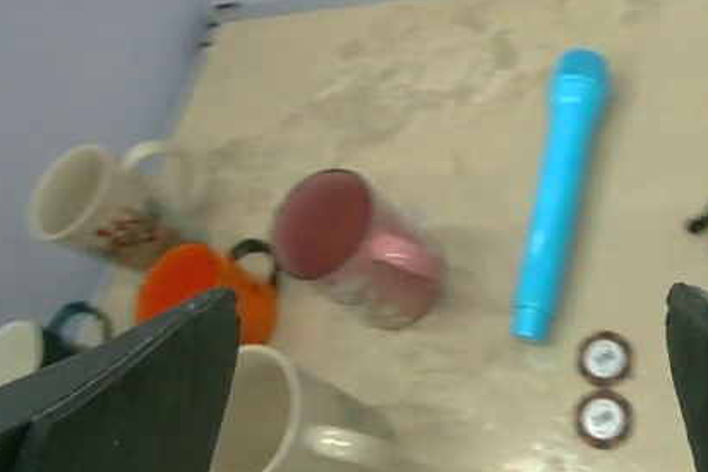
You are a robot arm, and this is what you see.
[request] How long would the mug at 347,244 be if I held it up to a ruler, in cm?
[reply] 13.9
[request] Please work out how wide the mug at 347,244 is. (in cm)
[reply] 7.5
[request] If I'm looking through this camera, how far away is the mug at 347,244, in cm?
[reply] 51.8
